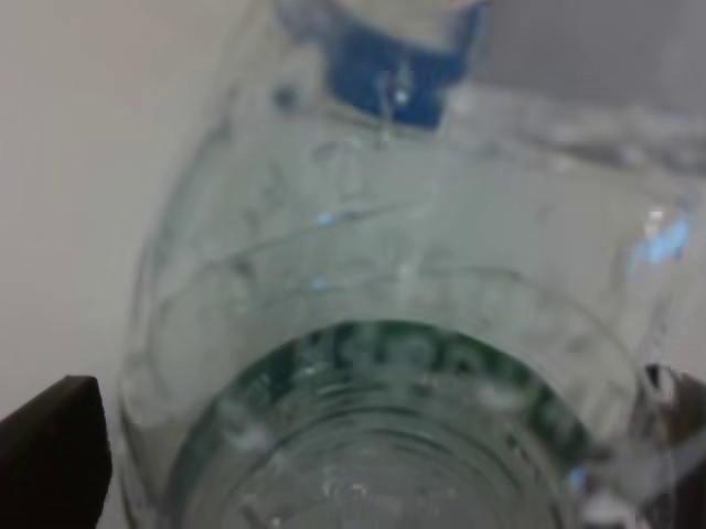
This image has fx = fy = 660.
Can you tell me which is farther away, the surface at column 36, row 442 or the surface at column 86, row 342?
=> surface at column 86, row 342
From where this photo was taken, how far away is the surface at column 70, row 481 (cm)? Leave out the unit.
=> 10.9
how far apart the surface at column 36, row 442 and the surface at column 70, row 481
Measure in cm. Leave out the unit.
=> 1.4
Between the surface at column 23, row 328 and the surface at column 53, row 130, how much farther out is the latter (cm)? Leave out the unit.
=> 6.8
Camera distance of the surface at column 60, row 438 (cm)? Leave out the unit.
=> 10.5
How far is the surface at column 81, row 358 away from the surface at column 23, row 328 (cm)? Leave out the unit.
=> 2.0
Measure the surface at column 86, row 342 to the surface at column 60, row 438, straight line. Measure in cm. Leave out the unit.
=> 8.2
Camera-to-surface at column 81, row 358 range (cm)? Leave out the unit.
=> 17.8
